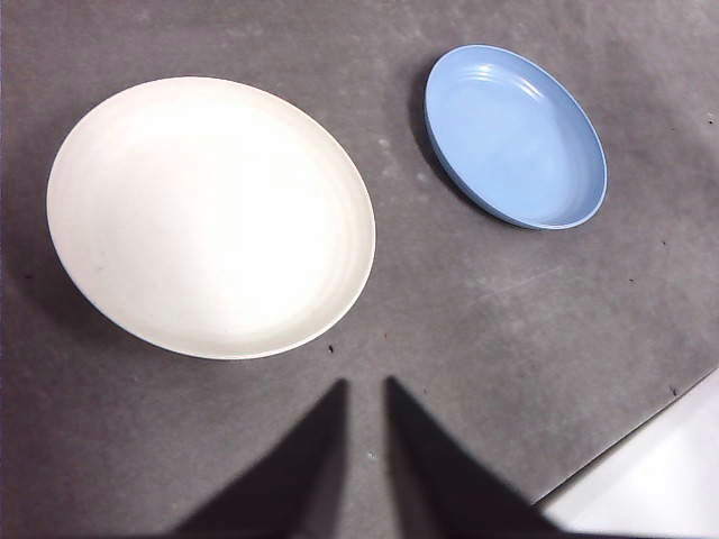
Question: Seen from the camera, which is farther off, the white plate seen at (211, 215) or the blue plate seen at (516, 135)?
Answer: the blue plate

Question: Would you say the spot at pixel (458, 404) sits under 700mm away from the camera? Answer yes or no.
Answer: yes

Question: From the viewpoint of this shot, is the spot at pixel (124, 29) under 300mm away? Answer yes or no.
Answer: no

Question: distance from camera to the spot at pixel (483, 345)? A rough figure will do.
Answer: about 393mm

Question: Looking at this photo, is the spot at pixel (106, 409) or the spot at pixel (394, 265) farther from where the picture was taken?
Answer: the spot at pixel (394, 265)

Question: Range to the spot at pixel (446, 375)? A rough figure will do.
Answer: about 370mm

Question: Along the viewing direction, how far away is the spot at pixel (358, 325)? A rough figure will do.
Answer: about 359mm

